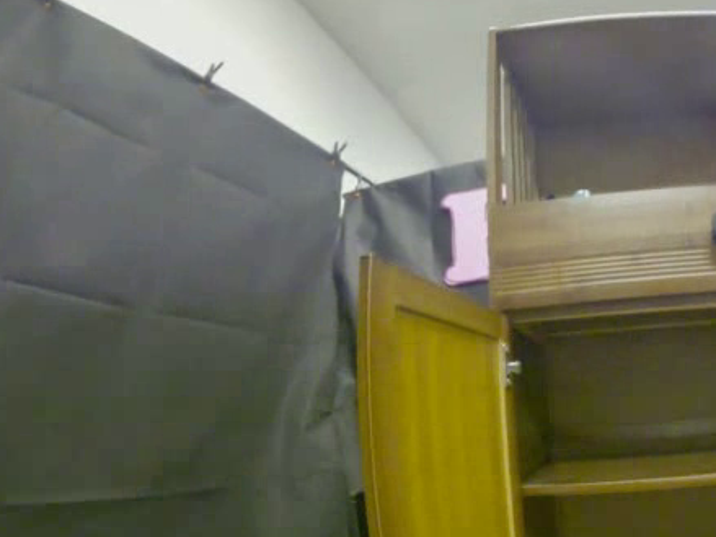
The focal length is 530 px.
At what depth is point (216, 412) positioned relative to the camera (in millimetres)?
1107

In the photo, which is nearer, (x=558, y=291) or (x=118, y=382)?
(x=558, y=291)

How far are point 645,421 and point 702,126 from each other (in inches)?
27.12

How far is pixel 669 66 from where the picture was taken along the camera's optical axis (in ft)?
2.56

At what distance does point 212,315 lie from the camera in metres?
1.19

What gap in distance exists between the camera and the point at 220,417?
3.643 ft

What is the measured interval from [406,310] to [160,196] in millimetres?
877

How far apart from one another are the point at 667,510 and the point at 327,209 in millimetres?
1328

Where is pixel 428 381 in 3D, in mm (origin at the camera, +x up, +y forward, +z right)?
(-120, 480, 65)

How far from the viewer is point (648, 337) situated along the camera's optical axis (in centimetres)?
77.4

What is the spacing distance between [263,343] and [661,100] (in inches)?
42.48

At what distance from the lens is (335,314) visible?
1525 mm

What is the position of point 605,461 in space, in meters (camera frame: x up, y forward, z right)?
(-0.335, 0.682, 0.371)

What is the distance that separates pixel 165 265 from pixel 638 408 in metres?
1.01

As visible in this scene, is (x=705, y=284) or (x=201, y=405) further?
(x=201, y=405)

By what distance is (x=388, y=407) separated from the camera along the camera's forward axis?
428mm

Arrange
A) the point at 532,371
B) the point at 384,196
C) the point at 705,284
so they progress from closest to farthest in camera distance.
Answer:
the point at 705,284 → the point at 532,371 → the point at 384,196

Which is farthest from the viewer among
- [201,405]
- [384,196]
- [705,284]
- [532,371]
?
[384,196]

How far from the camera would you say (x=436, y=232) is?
1530mm

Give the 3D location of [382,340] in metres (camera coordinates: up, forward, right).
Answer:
(-0.069, 0.445, 0.020)

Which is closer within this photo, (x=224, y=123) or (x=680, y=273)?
(x=680, y=273)

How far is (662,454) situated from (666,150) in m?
0.67

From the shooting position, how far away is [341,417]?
139.7 centimetres
